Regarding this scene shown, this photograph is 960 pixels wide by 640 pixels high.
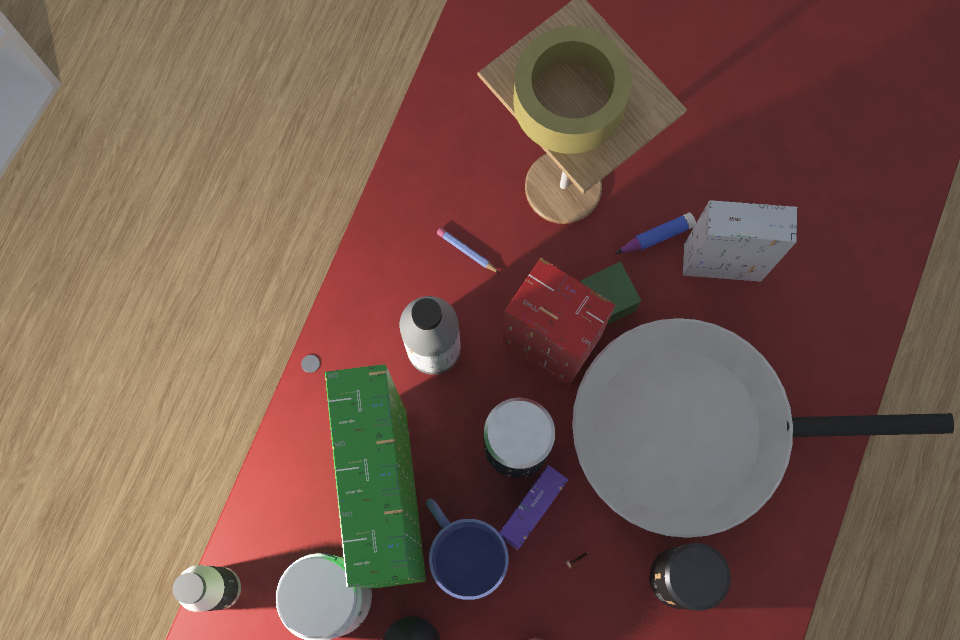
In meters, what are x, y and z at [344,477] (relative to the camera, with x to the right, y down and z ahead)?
(-0.119, 0.138, 1.031)

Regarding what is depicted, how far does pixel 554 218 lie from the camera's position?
1.38 meters

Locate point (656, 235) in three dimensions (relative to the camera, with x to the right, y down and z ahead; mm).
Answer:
(204, -98, 1360)

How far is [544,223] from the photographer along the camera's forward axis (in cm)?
138.2

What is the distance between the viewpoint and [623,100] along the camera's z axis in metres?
1.07

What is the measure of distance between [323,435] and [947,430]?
0.68 meters

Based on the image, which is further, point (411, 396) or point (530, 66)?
point (411, 396)

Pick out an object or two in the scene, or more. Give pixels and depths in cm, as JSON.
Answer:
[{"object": "marker", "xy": [660, 233], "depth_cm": 136.0}, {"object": "cube", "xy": [615, 290], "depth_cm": 131.2}]

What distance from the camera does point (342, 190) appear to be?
212.6 cm

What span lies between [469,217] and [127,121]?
102.8 cm

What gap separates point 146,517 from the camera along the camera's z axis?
2.00m

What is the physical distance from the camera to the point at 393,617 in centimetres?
128.3

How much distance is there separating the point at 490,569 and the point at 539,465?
134mm

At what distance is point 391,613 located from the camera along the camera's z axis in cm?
128.4

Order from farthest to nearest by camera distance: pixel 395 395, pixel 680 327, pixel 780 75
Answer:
pixel 780 75 → pixel 680 327 → pixel 395 395

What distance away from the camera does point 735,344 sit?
51.63 inches

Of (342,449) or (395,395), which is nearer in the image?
(342,449)

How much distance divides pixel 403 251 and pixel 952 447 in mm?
1144
